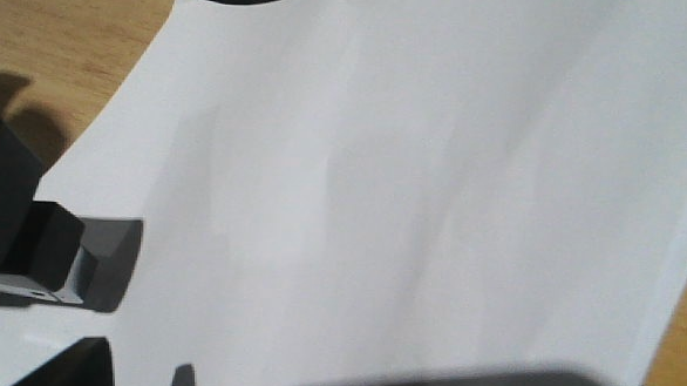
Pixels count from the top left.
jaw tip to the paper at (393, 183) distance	0.068 m
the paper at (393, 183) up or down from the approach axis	up
